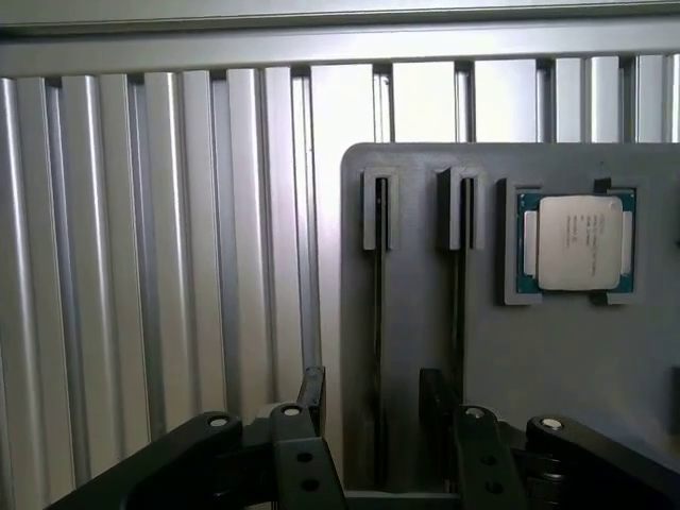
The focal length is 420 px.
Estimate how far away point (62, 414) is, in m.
0.21
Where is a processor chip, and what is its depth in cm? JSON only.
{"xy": [579, 254], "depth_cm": 18.5}
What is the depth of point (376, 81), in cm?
20.5
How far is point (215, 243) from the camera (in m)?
0.21
